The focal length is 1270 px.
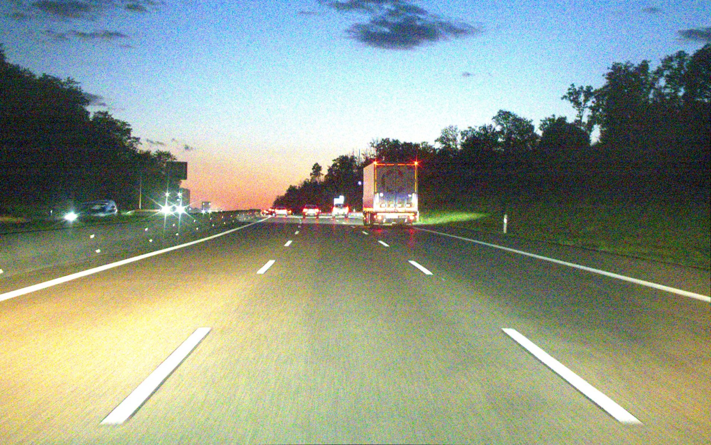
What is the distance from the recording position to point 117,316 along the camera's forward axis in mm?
15544

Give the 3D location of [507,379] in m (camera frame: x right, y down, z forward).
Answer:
(1.26, 1.30, 10.33)

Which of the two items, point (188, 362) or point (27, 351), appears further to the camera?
point (27, 351)

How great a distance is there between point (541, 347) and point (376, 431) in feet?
15.5

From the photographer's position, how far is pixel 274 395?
9.48m

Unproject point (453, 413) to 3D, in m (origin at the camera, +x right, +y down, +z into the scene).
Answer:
(0.70, 1.34, 8.80)

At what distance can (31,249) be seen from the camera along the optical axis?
26345 millimetres

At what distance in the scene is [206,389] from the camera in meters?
9.89

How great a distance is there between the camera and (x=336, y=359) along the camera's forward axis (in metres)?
11.6

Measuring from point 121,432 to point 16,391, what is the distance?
1.93 meters

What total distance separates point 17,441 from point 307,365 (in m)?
3.75

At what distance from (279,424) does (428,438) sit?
1061 millimetres

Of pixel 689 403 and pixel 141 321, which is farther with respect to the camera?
pixel 141 321

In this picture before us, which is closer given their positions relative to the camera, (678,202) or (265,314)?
(265,314)

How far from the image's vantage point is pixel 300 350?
1210 cm

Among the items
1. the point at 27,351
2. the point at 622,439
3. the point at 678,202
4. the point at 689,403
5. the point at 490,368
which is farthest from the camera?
the point at 678,202

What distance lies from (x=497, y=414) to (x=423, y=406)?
62 centimetres

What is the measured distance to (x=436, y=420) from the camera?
27.8 ft

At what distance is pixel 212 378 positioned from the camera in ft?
34.0

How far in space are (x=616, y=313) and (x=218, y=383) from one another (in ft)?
24.1

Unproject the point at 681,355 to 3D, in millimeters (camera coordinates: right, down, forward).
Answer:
(3071, 1280, 11884)

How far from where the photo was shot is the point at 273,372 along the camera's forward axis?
420 inches

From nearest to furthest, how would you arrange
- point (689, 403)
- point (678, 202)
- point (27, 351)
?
point (689, 403) → point (27, 351) → point (678, 202)
